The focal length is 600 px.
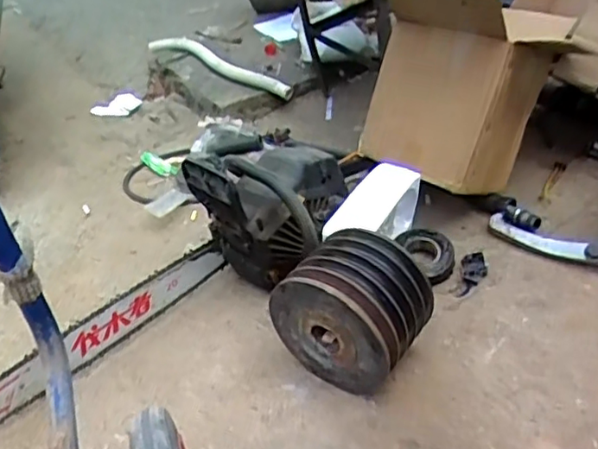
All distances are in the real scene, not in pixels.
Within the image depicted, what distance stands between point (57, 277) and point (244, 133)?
43.6cm

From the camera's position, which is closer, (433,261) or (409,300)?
(409,300)

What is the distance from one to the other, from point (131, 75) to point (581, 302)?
0.984 m

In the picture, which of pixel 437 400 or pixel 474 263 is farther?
pixel 474 263

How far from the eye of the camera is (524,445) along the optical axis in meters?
0.791

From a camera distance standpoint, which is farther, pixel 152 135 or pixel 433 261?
pixel 152 135

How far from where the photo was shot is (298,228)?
94.1cm

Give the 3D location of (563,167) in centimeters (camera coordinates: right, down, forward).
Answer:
(39.3, -8.5, 89.2)

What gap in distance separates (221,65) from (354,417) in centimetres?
66.3

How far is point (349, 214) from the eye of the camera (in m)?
1.063

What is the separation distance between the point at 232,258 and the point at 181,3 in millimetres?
485

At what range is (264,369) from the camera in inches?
37.17

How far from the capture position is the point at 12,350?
968mm

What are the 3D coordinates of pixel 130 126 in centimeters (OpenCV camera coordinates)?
(-36.5, -21.3, 130.3)

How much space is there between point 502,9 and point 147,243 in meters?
0.785

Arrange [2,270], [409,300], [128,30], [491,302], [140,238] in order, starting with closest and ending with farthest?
[2,270] → [409,300] → [491,302] → [140,238] → [128,30]

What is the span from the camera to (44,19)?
4.324 feet

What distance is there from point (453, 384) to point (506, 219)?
0.266 meters

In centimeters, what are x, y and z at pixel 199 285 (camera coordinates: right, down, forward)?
(-17.1, 10.4, 102.6)

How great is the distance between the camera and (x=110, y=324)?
37.07 inches

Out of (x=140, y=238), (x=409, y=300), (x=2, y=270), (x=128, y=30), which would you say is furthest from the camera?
(x=128, y=30)

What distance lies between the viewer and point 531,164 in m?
0.911

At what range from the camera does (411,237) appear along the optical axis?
97.7cm
